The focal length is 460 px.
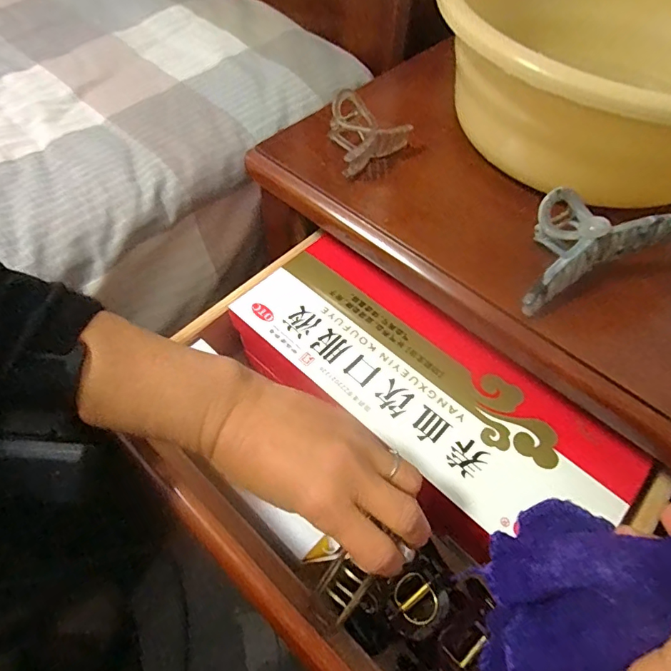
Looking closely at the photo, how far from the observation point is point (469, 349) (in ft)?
1.237

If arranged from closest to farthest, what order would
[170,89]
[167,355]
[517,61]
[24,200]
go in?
[167,355], [517,61], [24,200], [170,89]

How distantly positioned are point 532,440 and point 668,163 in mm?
229

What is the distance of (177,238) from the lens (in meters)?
0.456

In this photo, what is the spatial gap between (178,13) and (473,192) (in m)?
0.465

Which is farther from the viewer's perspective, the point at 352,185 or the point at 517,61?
the point at 352,185

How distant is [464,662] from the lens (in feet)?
0.990

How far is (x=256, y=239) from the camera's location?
20.43 inches

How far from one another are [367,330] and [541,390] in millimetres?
145

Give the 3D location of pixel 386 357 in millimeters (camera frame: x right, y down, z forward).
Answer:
(42, 18, 376)

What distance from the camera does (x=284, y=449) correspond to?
24.1 centimetres

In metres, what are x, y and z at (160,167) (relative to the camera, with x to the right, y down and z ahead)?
(-0.166, -0.160, 0.437)

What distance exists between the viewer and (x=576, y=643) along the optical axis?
0.181m

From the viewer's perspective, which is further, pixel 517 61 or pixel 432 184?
pixel 432 184

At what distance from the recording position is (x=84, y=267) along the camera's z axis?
406 mm

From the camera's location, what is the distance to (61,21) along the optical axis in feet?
1.862

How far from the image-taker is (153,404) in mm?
236

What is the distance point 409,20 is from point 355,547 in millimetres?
572

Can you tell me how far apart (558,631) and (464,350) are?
220mm

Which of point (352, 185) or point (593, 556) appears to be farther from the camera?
point (352, 185)

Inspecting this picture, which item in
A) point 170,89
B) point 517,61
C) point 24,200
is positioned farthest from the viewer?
point 170,89

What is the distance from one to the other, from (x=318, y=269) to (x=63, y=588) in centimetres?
31.8

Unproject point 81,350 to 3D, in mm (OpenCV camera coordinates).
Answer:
(-124, 7, 223)
